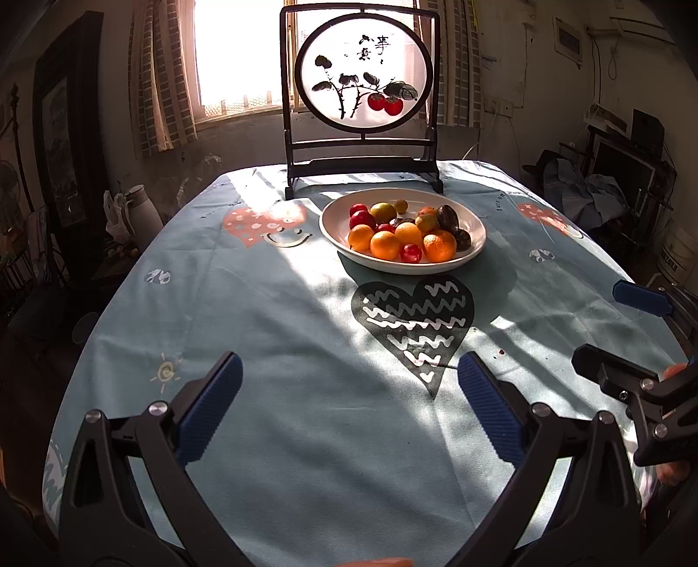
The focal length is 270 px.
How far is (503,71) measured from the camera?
88.6 centimetres

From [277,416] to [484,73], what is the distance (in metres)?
1.508

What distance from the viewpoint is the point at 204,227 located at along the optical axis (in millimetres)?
428

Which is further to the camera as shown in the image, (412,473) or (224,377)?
(412,473)

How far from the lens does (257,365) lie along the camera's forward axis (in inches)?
9.39

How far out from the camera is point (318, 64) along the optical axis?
456 mm

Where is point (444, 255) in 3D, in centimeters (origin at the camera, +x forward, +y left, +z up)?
(32.9, -12.2, 2.7)

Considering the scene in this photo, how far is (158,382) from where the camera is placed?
210 mm

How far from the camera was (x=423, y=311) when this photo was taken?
29.5 cm

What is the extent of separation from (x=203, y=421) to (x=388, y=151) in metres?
1.261

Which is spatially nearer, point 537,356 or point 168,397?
point 168,397

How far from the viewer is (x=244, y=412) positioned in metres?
0.198

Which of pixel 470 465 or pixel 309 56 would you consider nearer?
pixel 470 465

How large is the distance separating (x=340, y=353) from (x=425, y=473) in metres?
0.137

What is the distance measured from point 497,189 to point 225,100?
3.772 feet

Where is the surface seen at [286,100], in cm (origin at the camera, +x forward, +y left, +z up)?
(48.2, 13.7, 38.2)

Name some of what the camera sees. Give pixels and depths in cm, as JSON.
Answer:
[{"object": "white jug", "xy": [140, 210], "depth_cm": 75.2}, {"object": "white bowl", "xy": [473, 229], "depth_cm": 39.4}, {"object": "light blue tablecloth", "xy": [271, 332], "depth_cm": 27.1}]

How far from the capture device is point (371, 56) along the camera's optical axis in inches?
17.10
